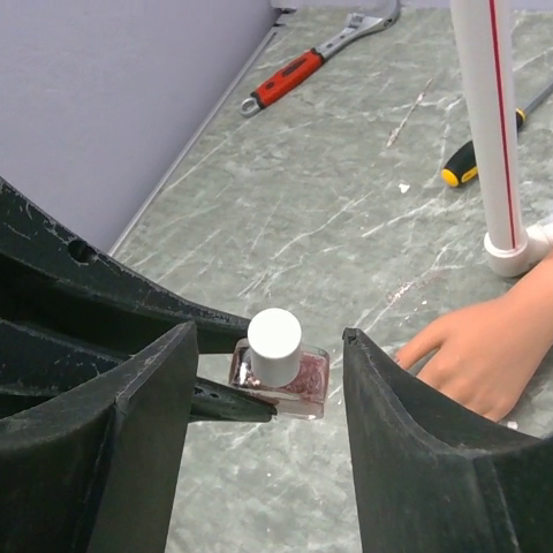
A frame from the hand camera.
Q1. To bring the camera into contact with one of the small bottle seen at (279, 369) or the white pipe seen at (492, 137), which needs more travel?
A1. The white pipe.

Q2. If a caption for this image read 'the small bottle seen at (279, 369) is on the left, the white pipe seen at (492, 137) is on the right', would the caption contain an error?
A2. No.

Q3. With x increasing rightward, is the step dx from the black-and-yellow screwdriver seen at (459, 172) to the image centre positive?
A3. No.

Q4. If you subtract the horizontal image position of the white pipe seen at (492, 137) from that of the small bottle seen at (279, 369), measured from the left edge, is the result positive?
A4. No.

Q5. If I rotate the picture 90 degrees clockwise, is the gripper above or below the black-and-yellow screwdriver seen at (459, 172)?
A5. Above.

